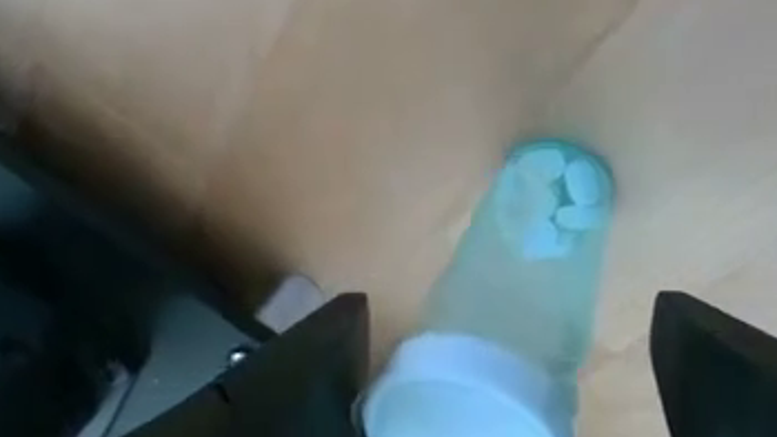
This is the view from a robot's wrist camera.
Operator: Is the white cap near (x=467, y=411) less than 1 centimetre away from the gripper tips or not?
Robot: No
